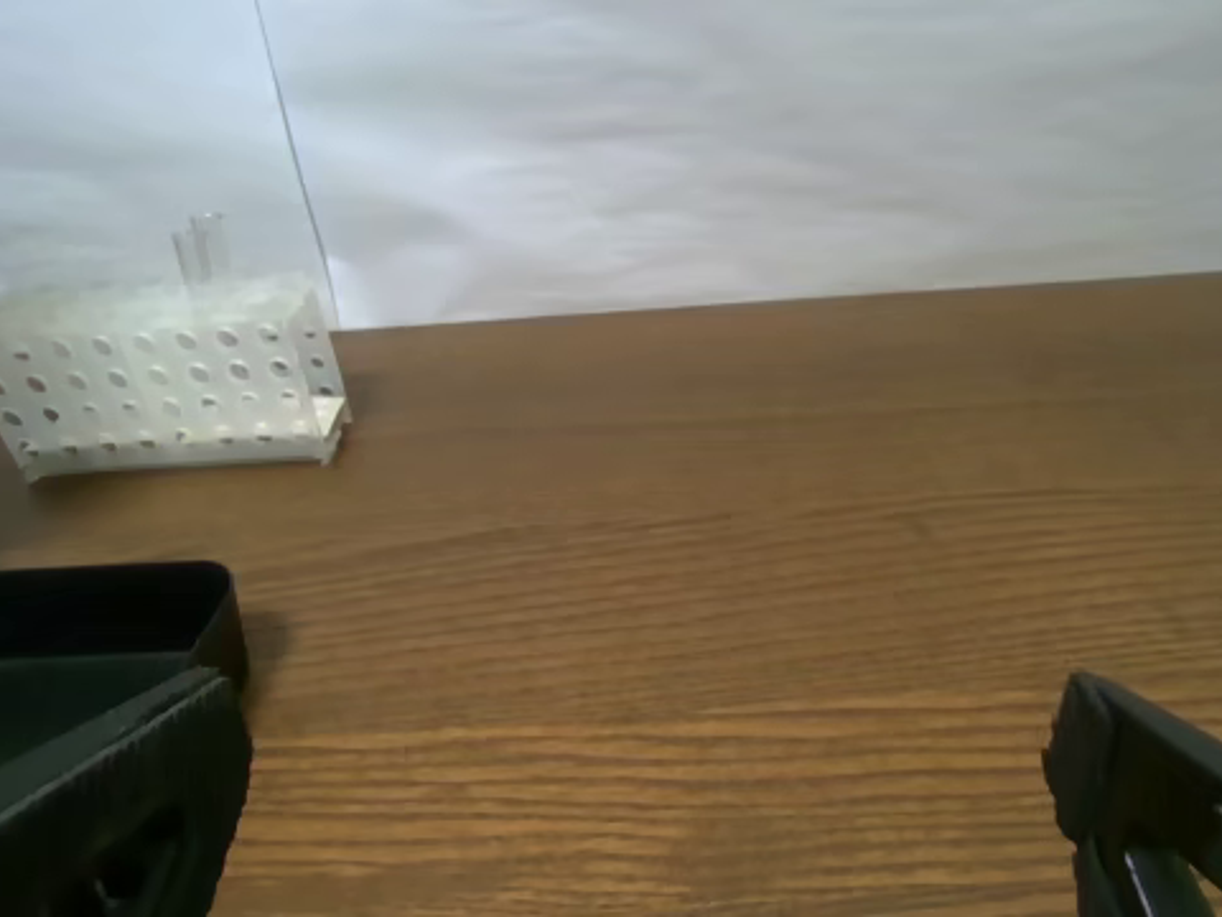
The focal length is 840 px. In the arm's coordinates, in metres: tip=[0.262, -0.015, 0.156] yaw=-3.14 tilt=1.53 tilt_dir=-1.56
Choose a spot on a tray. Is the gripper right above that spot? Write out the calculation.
Tray: at (24, 668)
Going straight down, the gripper lands: below the picture
Offset right in the picture ≈ -0.275 m
Offset up in the picture ≈ 0.178 m
Picture right, in the arm's axes = (cos(yaw), sin(yaw)) = (cos(-3.14), sin(-3.14)) = (-1.000, -0.002)
Picture up, in the arm's axes = (-sin(yaw), cos(yaw)) = (0.002, -1.000)
Move = offset right × picture right + offset up × picture up = -0.275 × (-1.000, -0.002) + 0.178 × (0.002, -1.000) = (0.275, -0.177) m
New position = tip + move = (0.262, -0.015) + (0.275, -0.177) = (0.537, -0.192) m
Length of the move = √(0.275² + (-0.177)²) = 0.327 m
Lined up (within 0.02 m)? 0.327 ≥ 0.02, so no
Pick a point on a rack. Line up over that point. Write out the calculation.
Rack: at (159, 378)
Going straight down, the gripper lands: below the picture
Offset right in the picture ≈ -0.274 m
Offset up in the picture ≈ 0.329 m
Picture right, in the arm's axes = (cos(yaw), sin(yaw)) = (cos(-3.14), sin(-3.14)) = (-1.000, -0.002)
Picture up, in the arm's axes = (-sin(yaw), cos(yaw)) = (0.002, -1.000)
Move = offset right × picture right + offset up × picture up = -0.274 × (-1.000, -0.002) + 0.329 × (0.002, -1.000) = (0.275, -0.328) m
New position = tip + move = (0.262, -0.015) + (0.275, -0.328) = (0.537, -0.343) m
Length of the move = √(0.275² + (-0.328)²) = 0.428 m
Lined up before the move (within 0.02 m)? 0.428 ≥ 0.02, so no
